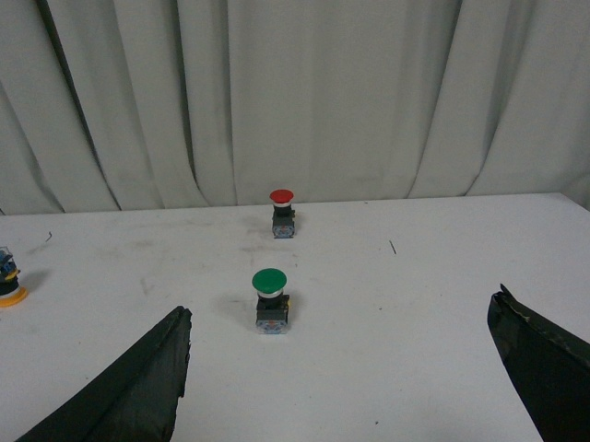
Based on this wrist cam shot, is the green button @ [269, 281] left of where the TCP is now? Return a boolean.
True
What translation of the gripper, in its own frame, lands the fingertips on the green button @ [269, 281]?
Left: 3.7 cm, then down: 18.4 cm, then forward: 24.1 cm
